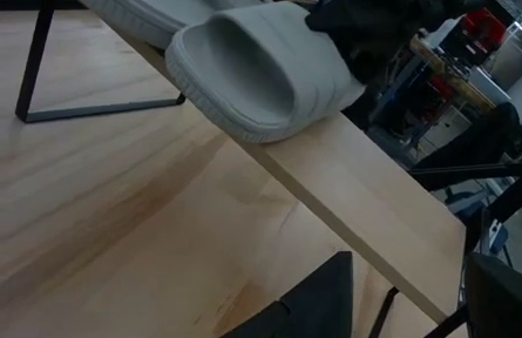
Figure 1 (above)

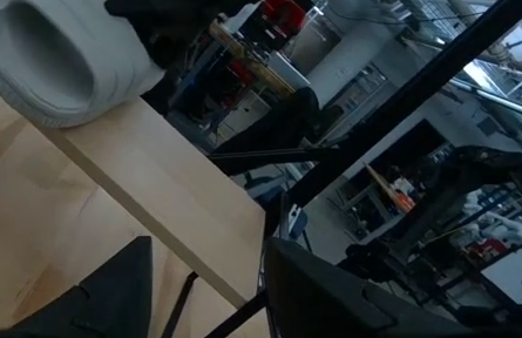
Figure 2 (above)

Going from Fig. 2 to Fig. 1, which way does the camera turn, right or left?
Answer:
left
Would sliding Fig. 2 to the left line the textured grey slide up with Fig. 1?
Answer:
no
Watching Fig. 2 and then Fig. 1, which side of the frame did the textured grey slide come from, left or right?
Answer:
left
